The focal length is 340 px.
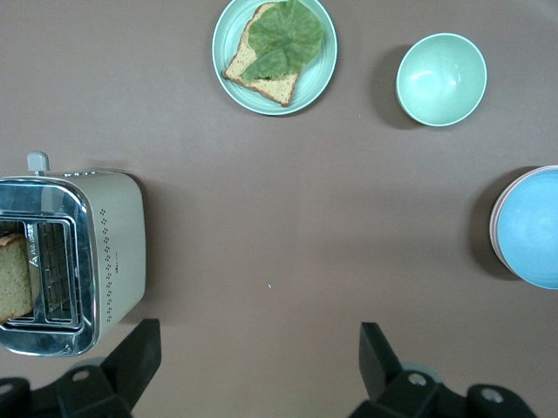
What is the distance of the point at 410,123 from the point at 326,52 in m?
0.18

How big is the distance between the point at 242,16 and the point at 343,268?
457 millimetres

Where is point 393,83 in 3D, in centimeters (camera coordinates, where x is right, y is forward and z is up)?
(18.5, 55.7, 21.5)

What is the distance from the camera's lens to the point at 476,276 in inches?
24.03

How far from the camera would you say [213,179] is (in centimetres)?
59.2

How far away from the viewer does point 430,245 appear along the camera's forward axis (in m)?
0.60

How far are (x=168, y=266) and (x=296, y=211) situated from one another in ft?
0.84

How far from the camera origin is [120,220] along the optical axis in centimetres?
50.8

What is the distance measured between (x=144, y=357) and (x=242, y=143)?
479 mm

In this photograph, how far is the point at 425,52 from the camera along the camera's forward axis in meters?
0.52

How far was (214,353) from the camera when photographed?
0.65 meters

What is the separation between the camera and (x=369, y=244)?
1.987 ft

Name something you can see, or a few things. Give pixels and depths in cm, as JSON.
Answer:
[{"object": "blue plate", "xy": [533, 229], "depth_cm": 57.2}]

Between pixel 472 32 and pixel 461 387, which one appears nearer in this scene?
pixel 472 32

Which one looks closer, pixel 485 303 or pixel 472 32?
pixel 472 32

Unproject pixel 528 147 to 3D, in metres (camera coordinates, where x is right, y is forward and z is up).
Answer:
(0.419, 0.568, 0.111)

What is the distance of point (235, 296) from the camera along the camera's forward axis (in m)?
0.63

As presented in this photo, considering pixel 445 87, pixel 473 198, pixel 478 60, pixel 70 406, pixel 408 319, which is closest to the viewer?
pixel 70 406
